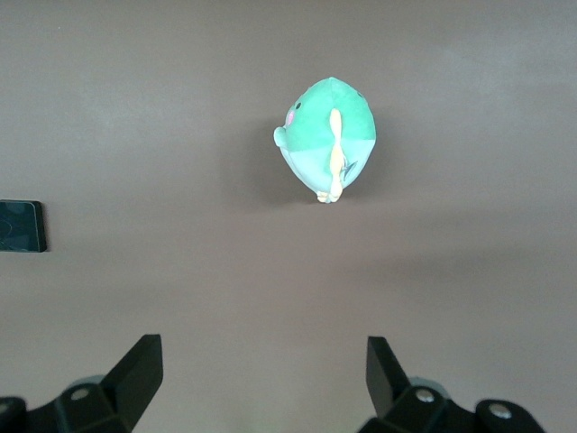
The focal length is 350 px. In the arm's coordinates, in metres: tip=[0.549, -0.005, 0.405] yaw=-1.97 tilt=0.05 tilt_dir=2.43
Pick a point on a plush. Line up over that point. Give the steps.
Plush: at (329, 137)
Going straight down, the gripper lands at: (285, 213)
Offset right in the image ≈ 0.051 m
Offset up in the image ≈ 0.108 m
Image right, in the arm's axes = (cos(yaw), sin(yaw)) = (cos(-1.97), sin(-1.97)) = (-0.389, -0.921)
Image up, in the arm's axes = (-sin(yaw), cos(yaw)) = (0.921, -0.389)
Move = offset right × image right + offset up × image up = 0.051 × (-0.389, -0.921) + 0.108 × (0.921, -0.389) = (0.080, -0.089) m
Goal = tip + move = (0.549, -0.005) + (0.080, -0.089) = (0.629, -0.094) m
Distance to move = √(0.080² + (-0.089)²) = 0.120 m
Lined up before the move (within 0.02 m)? 0.120 ≥ 0.02, so no
